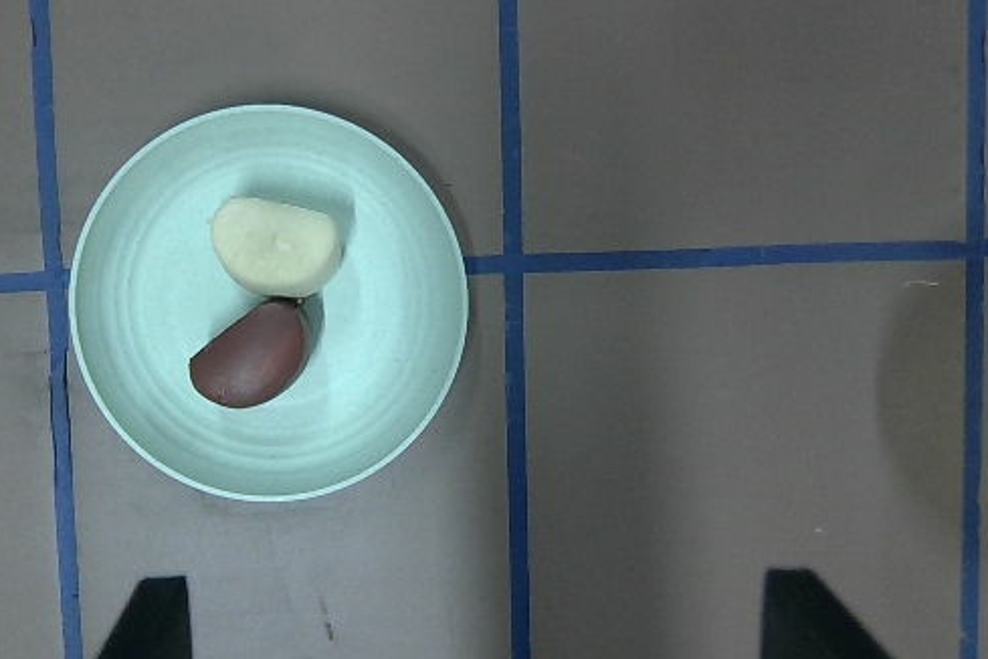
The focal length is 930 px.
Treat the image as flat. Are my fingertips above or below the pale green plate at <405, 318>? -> Below
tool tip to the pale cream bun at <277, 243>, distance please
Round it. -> 30 cm
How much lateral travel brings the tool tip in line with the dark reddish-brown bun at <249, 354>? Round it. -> Left 8 cm
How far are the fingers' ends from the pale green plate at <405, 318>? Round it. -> 33 cm
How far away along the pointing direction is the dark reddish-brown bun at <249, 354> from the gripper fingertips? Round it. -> 29 cm
